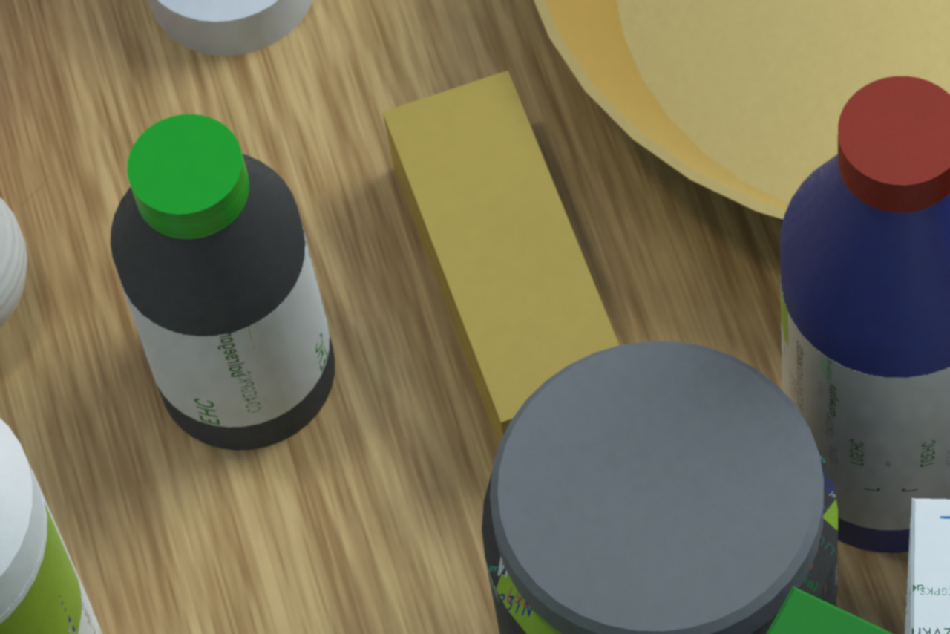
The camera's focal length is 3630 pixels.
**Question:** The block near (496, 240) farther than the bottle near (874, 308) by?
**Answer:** 13.3cm

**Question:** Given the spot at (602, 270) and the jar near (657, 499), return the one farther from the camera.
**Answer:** the spot at (602, 270)

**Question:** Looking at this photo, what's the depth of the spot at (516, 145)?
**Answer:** 102.7cm

